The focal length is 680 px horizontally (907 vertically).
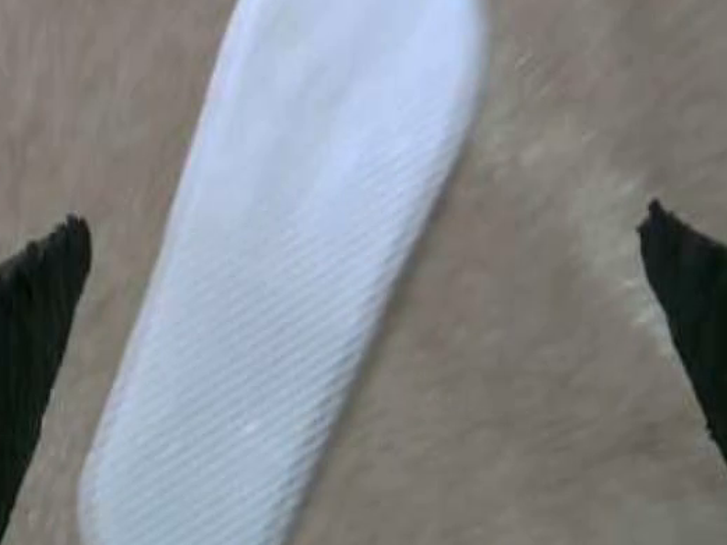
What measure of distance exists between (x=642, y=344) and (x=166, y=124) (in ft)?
0.721

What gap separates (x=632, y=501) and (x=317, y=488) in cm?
12.4

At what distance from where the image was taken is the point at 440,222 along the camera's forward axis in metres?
0.297

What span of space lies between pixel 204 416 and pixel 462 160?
0.138m

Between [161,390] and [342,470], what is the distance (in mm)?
80

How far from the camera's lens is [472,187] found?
0.299 meters

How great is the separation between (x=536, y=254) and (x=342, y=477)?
10.8cm

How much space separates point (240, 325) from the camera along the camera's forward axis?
0.287m

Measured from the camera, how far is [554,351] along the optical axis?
0.286m

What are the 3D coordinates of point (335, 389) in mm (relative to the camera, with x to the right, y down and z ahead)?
(-12, 36, 283)

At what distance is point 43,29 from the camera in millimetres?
324

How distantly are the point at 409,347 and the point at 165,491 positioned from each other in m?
0.111

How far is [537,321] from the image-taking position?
0.289 meters

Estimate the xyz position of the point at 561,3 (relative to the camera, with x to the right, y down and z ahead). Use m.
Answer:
(0.089, -0.092, 0.311)

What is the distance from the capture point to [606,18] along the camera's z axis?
1.013 feet

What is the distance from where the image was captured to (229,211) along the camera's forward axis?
293 millimetres

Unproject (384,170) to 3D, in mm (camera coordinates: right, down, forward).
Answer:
(9, -33, 293)

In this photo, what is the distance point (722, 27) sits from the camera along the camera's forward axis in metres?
0.305
